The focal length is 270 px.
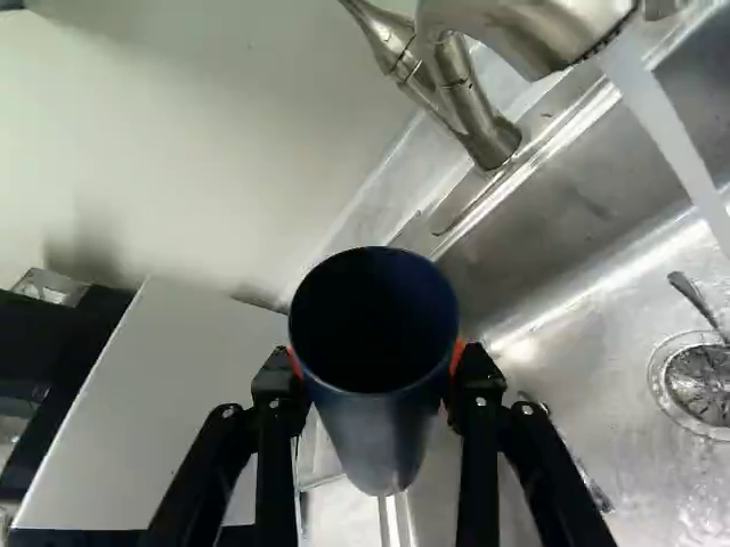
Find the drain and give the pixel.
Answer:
(702, 381)

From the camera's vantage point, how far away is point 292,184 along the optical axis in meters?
0.443

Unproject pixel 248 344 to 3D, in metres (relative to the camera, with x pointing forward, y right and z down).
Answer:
(0.492, -0.231, 0.109)

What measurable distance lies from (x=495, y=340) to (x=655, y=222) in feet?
0.847

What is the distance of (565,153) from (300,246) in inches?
17.09

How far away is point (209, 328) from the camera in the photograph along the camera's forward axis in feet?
1.531

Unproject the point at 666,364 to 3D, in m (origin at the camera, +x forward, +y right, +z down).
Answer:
(0.308, 0.337, 0.092)

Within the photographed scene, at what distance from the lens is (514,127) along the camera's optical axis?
29.8 centimetres

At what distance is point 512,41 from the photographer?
101 mm

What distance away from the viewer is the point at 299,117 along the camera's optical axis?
0.375 m

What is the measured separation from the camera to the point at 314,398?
0.378 ft

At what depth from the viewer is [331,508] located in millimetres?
356

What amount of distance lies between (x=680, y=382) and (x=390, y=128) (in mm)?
475

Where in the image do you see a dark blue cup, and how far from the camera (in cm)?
(374, 405), 9.6 cm

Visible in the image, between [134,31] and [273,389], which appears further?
[134,31]

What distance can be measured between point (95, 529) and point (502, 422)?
0.426 meters

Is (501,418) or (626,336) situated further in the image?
(626,336)

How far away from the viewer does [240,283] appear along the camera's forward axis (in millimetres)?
592
